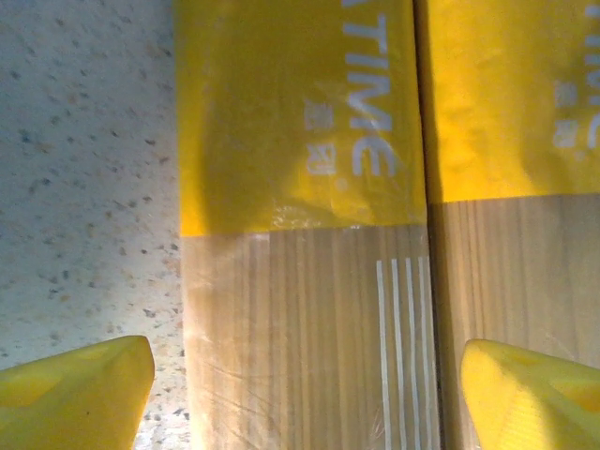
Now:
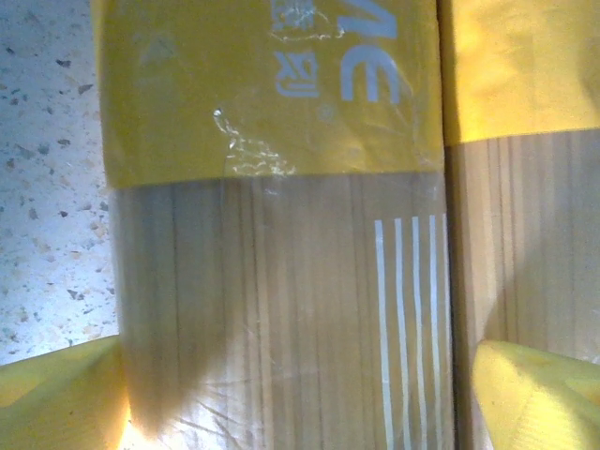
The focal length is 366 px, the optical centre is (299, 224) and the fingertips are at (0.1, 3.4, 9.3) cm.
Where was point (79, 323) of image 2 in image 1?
[150, 335]
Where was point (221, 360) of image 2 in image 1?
[265, 359]
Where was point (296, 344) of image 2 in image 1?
[320, 349]
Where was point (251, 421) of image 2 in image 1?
[284, 405]
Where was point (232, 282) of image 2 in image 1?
[272, 303]
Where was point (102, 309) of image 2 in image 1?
[168, 325]
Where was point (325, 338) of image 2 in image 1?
[342, 345]
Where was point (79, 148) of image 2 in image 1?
[157, 203]
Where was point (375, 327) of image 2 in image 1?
[377, 340]
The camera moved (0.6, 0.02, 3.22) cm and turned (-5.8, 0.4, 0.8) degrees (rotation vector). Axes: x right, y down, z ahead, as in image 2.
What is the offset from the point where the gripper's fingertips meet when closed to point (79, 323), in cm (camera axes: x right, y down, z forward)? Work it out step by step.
Match in image 1: (150, 335)
Lens distortion: small
Corrected for the turn = (150, 335) rotated by (5.8, -0.4, -0.8) degrees = (152, 298)
Shift in x = 152 - 79 = 73 px
Pixels from centre = 152 - 299 = -147 px
Depth = (focal length · move right - pixels from centre · move ahead) / shift = (366 · 0.6 - (-147) · 3.22) / 73 = (219.6 - (-473.34)) / 73 = 692.94 / 73 = 9.5 cm
Right of the camera = (x - centre x) · depth / focal length = (79 - 299) · 9.5 / 366 = -5.7 cm
Down from the camera = (y - centre y) · depth / focal length = (323 - 224) · 9.5 / 366 = 2.6 cm
From the fingertips = (right, down, depth) - fingertips = (-5.7, 2.6, 9.5) - (0.1, 3.4, 9.3) = (-5.8, -0.8, 0.2) cm
Between the fingers? no
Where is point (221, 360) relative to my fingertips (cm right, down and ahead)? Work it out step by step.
Match in image 1: (265, 359)
Lens distortion: small
Corrected for the turn = (265, 359) rotated by (5.8, -0.4, -0.8) degrees = (265, 319)
Shift in x = 265 - 221 = 44 px
Pixels from centre = 265 - 299 = -34 px
Depth = (focal length · move right - pixels from centre · move ahead) / shift = (366 · 0.6 - (-34) · 3.22) / 44 = (219.6 - (-109.48)) / 44 = 329.08 / 44 = 7.5 cm
Right of the camera = (x - centre x) · depth / focal length = (221 - 299) · 7.5 / 366 = -1.6 cm
Down from the camera = (y - centre y) · depth / focal length = (360 - 224) · 7.5 / 366 = 2.8 cm
From the fingertips = (right, down, depth) - fingertips = (-1.6, 2.8, 7.5) - (0.1, 3.4, 9.3) = (-1.7, -0.6, -1.8) cm
Between the fingers? maybe
